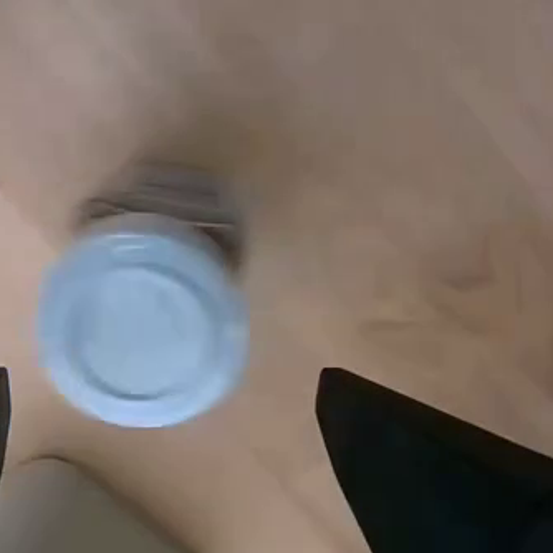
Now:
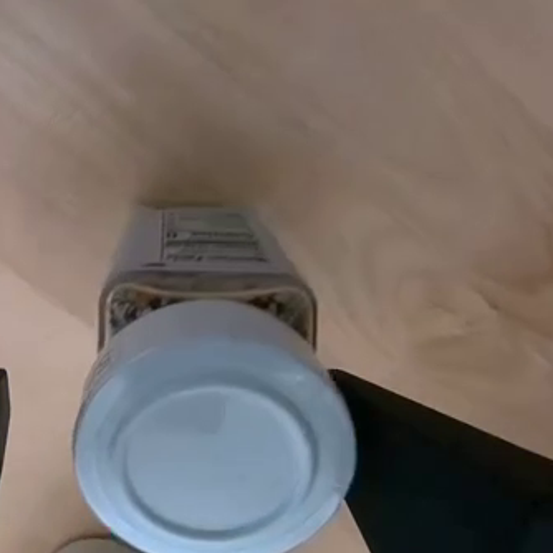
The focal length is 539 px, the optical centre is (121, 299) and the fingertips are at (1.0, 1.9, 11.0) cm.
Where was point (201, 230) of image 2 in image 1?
[175, 181]
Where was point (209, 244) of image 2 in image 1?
[177, 189]
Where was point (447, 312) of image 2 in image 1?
[392, 301]
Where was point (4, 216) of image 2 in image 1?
[16, 156]
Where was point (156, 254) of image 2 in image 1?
[132, 188]
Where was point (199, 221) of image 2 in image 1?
[177, 176]
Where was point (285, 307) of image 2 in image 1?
[222, 237]
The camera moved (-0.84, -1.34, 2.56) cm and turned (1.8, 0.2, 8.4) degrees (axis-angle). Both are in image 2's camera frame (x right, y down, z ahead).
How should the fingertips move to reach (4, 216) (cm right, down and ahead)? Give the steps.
Match in image 1: (16, 156)
Lens distortion: small
Without the rotation = (16, 156) rotated by (-1.8, -0.2, -8.4) degrees = (-4, 191)
Shift in y = 191 - 216 = -25 px
Pixels from centre = 191 - 299 = -108 px
Depth = (focal length * move down - pixels from centre * move ahead) / shift = (539 * (-1.34) - (-108) * 2.56) / (-25) = (-722.26 - (-276.48)) / (-25) = -445.78 / (-25) = 17.8 cm
Right of the camera = (x - centre x) * depth / focal length = (4 - 121) * 17.8 / 539 = -3.9 cm
Down from the camera = (y - centre y) * depth / focal length = (216 - 299) * 17.8 / 539 = -2.7 cm
Offset = (right, down, depth) - fingertips = (-3.9, -2.7, 17.8) - (1.0, 1.9, 11.0) = (-4.9, -4.6, 6.8) cm
Between the fingers? no
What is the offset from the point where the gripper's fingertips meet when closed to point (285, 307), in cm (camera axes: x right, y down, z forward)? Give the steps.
Match in image 1: (222, 237)
Lens distortion: small
Without the rotation = (222, 237) rotated by (-1.8, -0.2, -8.4) degrees = (211, 240)
Shift in x = 211 - 285 = -74 px
Pixels from centre = 211 - 121 = 90 px
Depth = (focal length * move right - pixels from centre * move ahead) / shift = (539 * (-0.84) - 90 * 2.56) / (-74) = (-452.76 - 230.4) / (-74) = -683.16 / (-74) = 9.2 cm
Right of the camera = (x - centre x) * depth / focal length = (285 - 121) * 9.2 / 539 = 2.8 cm
Down from the camera = (y - centre y) * depth / focal length = (307 - 299) * 9.2 / 539 = 0.1 cm
Offset = (right, down, depth) - fingertips = (2.8, 0.1, 9.2) - (1.0, 1.9, 11.0) = (1.8, -1.8, -1.8) cm
Between the fingers? no
